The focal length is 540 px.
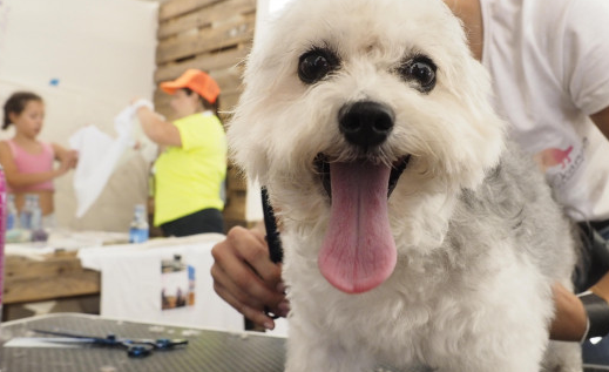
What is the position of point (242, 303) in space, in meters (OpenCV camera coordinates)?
(-0.12, 0.23, 1.04)

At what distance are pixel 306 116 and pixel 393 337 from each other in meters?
0.27

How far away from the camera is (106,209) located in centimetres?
407

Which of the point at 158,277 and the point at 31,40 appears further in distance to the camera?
the point at 31,40

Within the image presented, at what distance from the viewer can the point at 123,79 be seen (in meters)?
4.26

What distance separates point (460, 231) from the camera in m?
0.60

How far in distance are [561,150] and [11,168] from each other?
11.0 ft

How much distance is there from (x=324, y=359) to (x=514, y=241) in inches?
11.5

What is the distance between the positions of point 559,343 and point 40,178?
131 inches

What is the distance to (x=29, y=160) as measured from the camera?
11.6ft

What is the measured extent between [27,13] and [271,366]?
354 cm

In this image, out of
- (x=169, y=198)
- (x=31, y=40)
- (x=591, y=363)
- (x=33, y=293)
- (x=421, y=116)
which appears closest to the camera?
(x=421, y=116)

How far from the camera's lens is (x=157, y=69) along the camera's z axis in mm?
4457

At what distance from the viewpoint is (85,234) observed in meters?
3.44

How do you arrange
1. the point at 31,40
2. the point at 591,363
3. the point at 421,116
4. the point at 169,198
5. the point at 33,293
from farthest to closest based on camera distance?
the point at 31,40 > the point at 169,198 > the point at 33,293 > the point at 591,363 > the point at 421,116

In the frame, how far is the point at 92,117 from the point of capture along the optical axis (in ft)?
13.3

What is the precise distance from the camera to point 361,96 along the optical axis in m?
0.53

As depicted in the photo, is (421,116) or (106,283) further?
(106,283)

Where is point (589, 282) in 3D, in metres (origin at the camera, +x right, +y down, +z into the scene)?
(0.63, 0.21, 1.16)

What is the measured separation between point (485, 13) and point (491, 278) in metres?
0.58

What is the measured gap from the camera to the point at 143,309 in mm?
2527

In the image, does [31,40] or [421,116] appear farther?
[31,40]

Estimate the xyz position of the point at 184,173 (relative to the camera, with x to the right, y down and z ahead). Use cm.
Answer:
(-67, -7, 303)
